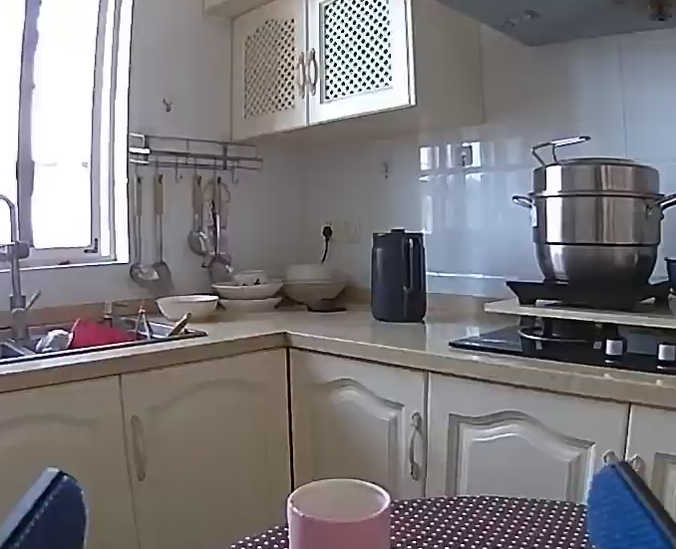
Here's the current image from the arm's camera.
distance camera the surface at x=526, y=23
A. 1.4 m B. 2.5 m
A. 1.4 m
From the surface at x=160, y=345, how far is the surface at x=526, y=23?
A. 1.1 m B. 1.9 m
A. 1.1 m
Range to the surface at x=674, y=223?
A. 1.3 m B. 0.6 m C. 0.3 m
A. 1.3 m
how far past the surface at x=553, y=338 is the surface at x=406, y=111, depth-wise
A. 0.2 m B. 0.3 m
B. 0.3 m
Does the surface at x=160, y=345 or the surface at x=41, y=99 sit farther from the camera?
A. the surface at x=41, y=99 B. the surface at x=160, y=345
A. the surface at x=41, y=99
